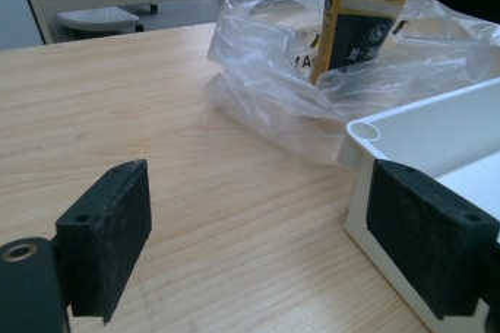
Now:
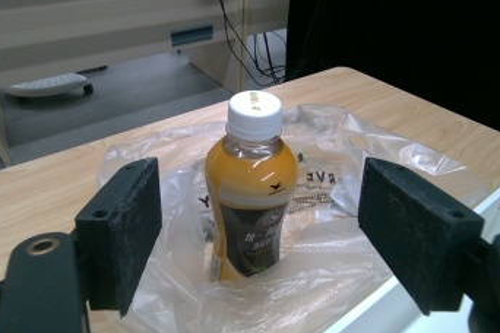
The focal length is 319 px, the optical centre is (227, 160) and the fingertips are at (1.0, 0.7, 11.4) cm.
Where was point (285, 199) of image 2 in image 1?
[395, 13]
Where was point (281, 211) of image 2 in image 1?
[387, 27]
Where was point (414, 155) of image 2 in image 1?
[495, 35]
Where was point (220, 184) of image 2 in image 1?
out of view
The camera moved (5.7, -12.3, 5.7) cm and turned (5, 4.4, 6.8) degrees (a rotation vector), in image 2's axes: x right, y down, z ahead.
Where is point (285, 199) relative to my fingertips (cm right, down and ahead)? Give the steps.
Match in image 1: (395, 13)
Lens distortion: small
Without the rotation = (395, 13) rotated by (-5, -4.4, -6.8) degrees = (344, 34)
Disparity in y = 34 - 199 = -165 px
Pixels from centre = 34 - 160 = -126 px
Depth = (focal length × move down - pixels from centre × move ahead) / disparity = (319 × (-12.3) - (-126) × 5.7) / (-165) = (-3923.7 - (-718.2)) / (-165) = -3205.5 / (-165) = 19.4 cm
Right of the camera = (x - centre x) × depth / focal length = (285 - 227) × 19.4 / 319 = 3.5 cm
Down from the camera = (y - centre y) × depth / focal length = (199 - 160) × 19.4 / 319 = 2.4 cm
From the fingertips = (right, down, depth) - fingertips = (3.5, 2.4, 19.4) - (1.0, 0.7, 11.4) = (2.5, 1.7, 8.0) cm
Between the fingers? no
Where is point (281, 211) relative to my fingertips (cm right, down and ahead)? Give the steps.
Match in image 1: (387, 27)
Lens distortion: small
Without the rotation = (387, 27) rotated by (-5, -4.4, -6.8) degrees = (339, 47)
Disparity in y = 47 - 211 = -164 px
Pixels from centre = 47 - 160 = -113 px
Depth = (focal length × move down - pixels from centre × move ahead) / disparity = (319 × (-12.3) - (-113) × 5.7) / (-164) = (-3923.7 - (-644.1)) / (-164) = -3279.6 / (-164) = 20.0 cm
Right of the camera = (x - centre x) × depth / focal length = (281 - 227) × 20.0 / 319 = 3.4 cm
Down from the camera = (y - centre y) × depth / focal length = (211 - 160) × 20.0 / 319 = 3.2 cm
From the fingertips = (right, down, depth) - fingertips = (3.4, 3.2, 20.0) - (1.0, 0.7, 11.4) = (2.4, 2.5, 8.6) cm
Between the fingers? no
